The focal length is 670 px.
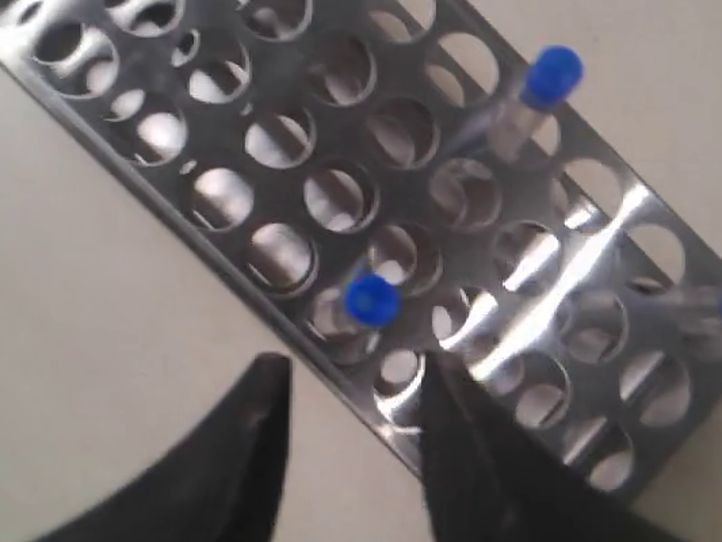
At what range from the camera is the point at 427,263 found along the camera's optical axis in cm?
19.8

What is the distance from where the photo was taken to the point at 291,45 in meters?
0.192

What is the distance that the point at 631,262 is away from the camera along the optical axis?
201 mm

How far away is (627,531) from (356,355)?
0.126 metres

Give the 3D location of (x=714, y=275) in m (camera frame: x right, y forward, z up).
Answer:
(0.106, 0.203, -0.001)

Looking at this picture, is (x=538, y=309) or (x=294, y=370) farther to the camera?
(x=294, y=370)

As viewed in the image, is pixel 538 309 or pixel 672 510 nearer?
pixel 538 309

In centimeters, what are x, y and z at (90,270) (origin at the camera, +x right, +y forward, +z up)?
(-10.8, 26.7, 0.0)

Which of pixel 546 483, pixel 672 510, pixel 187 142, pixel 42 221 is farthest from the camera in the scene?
pixel 672 510

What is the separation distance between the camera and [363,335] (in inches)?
7.62

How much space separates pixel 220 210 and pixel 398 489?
0.151 metres

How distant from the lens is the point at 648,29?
290 mm

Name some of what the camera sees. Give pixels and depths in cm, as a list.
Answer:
- blue cap (373, 300): 15.8 cm

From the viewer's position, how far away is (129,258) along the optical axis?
0.882 feet

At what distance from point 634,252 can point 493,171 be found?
49 millimetres

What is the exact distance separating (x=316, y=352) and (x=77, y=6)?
119 millimetres

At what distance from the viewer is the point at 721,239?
0.297 m

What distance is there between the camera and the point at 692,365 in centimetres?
20.3
